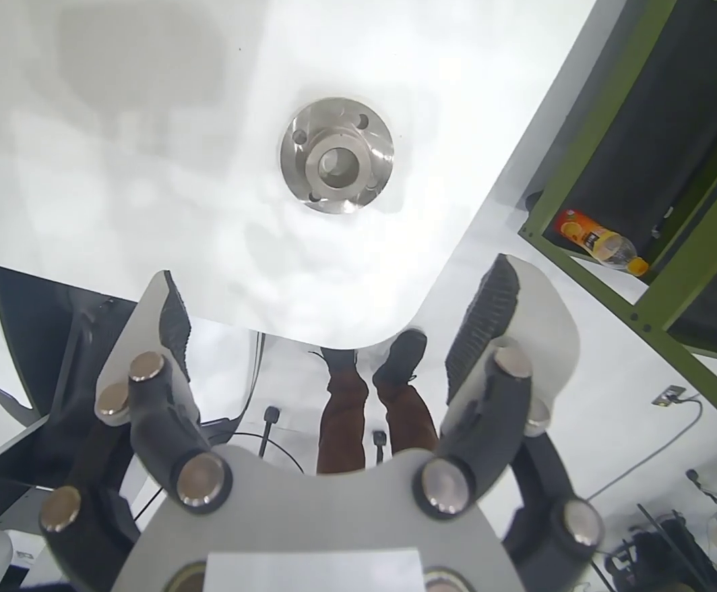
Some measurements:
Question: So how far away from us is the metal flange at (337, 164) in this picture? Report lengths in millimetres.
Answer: roughly 143 mm

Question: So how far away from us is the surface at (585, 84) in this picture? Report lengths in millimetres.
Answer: roughly 693 mm

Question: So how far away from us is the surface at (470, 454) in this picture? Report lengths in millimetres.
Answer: roughly 69 mm

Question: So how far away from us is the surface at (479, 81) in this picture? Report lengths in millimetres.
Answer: roughly 142 mm

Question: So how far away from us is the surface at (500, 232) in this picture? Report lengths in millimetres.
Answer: roughly 897 mm

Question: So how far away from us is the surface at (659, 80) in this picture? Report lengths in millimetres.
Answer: roughly 581 mm

